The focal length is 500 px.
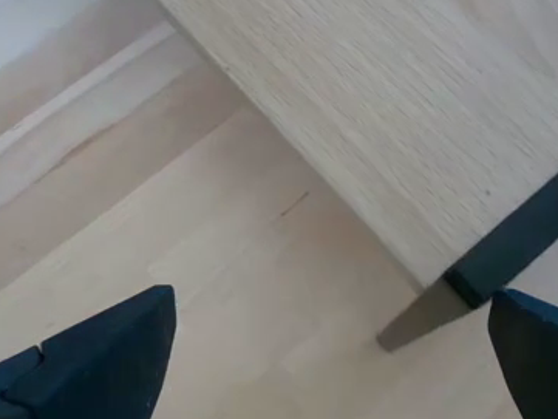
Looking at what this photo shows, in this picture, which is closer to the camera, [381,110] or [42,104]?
[381,110]

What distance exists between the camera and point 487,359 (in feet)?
0.893

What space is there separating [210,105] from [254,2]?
0.527 ft

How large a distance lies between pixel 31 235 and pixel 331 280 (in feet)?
0.624

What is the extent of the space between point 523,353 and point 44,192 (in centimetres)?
30.8

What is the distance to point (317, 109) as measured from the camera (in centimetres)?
16.5

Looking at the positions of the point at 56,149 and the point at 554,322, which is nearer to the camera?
the point at 554,322

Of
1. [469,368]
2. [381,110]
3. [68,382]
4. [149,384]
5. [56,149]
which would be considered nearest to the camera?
[68,382]

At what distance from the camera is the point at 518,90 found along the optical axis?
0.162 m

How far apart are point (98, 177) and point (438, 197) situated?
241 mm

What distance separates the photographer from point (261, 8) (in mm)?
179

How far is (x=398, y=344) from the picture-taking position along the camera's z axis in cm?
27.8

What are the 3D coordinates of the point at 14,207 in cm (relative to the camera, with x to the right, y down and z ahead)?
(-17.1, -0.1, 32.3)

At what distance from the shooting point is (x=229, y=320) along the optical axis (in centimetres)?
29.1

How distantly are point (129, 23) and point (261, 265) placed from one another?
0.664 feet

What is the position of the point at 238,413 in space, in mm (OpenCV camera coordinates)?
(-22, 113, 274)

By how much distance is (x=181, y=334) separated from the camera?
29.1 centimetres

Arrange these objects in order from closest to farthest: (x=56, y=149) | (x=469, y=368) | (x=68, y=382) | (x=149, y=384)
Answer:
(x=68, y=382)
(x=149, y=384)
(x=469, y=368)
(x=56, y=149)

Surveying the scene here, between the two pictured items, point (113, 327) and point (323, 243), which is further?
point (323, 243)

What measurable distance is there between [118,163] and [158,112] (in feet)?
0.143

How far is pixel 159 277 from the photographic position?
303 mm

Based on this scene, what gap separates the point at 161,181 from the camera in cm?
32.2

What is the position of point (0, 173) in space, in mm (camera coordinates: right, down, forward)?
(-184, -23, 331)
